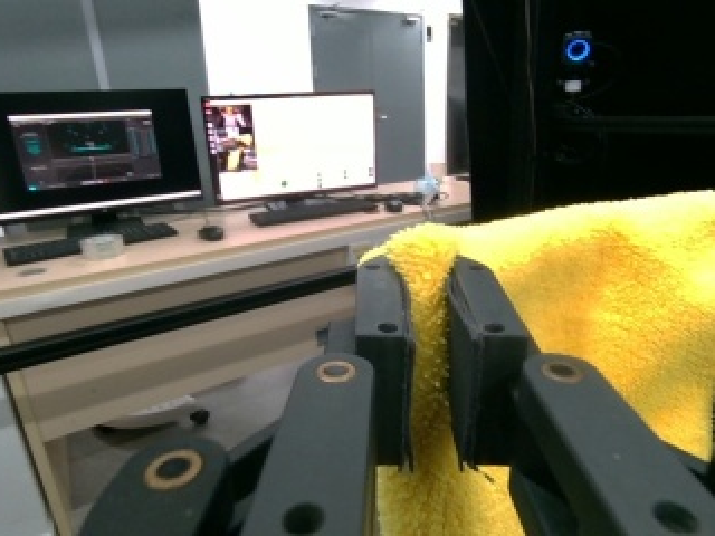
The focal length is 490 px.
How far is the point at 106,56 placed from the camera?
5.325 ft

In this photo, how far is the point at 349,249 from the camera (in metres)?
1.53

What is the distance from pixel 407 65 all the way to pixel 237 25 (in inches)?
67.84

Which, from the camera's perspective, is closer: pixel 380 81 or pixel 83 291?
pixel 83 291

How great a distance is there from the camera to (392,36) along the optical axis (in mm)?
4662

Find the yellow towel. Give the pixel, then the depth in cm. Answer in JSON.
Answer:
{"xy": [588, 291], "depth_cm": 14.4}

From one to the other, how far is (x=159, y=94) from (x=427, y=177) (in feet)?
3.35

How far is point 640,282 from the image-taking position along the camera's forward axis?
0.15m

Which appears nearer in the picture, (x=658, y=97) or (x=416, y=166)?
(x=658, y=97)

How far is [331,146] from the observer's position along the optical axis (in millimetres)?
1774

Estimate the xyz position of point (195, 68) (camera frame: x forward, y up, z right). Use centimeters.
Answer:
(175.5, 71.9, -58.1)

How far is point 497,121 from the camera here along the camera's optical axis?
53.33 inches

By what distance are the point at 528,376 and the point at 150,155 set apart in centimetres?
168.2

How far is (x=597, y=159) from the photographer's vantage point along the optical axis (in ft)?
4.47

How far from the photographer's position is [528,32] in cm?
123.4

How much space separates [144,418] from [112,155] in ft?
2.92

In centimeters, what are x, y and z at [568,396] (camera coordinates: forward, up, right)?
(6.3, -1.7, 2.8)

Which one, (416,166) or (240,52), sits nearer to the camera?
(240,52)
